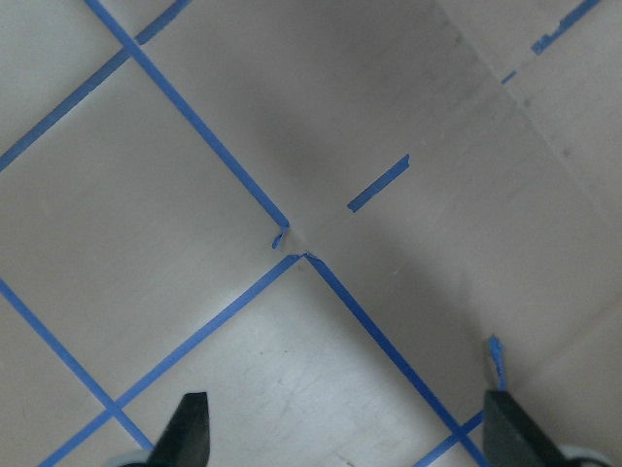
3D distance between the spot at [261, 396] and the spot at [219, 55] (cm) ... 32.5
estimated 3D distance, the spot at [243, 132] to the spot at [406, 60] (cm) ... 16.6
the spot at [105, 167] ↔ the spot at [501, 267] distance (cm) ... 38.8
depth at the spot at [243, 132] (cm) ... 42.0
